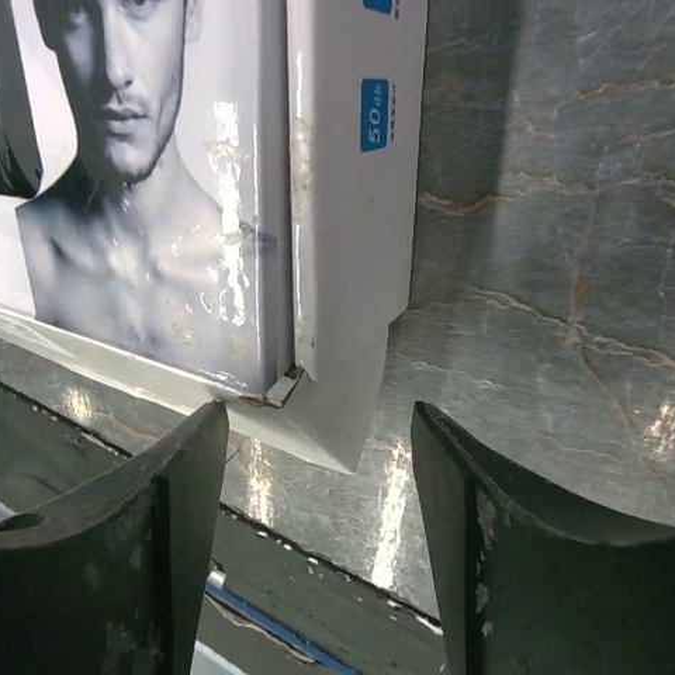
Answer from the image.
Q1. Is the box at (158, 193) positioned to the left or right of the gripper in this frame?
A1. left

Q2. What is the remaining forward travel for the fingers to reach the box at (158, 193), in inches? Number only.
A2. 1.0

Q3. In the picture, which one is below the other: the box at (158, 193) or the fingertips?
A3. the fingertips

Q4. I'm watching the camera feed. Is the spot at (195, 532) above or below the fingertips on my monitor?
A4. below

